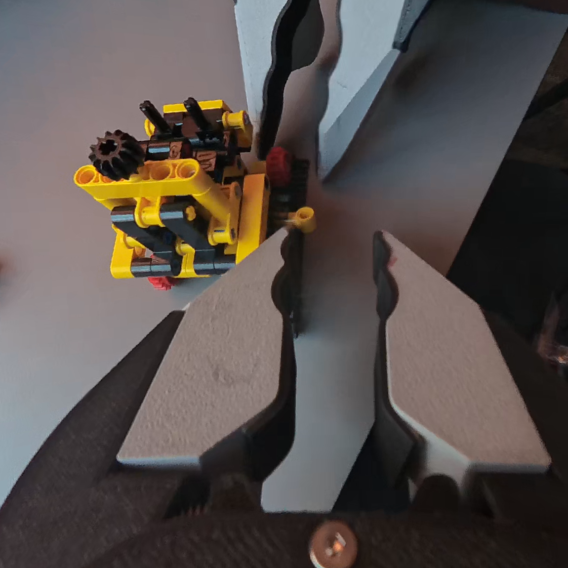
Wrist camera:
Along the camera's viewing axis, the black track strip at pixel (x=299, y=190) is 7.3 inches out.
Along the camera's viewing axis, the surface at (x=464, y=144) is 7.2 inches out.
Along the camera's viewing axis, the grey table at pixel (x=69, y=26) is 10.1 inches out.
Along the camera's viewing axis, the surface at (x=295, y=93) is 8.3 inches out.
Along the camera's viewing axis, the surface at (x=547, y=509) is 2.1 inches out.
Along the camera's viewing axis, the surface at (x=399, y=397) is 2.8 inches out.
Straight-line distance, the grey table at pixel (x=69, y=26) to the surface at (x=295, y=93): 6.0 inches.
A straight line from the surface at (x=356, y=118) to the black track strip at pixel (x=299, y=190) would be 1.6 inches long.
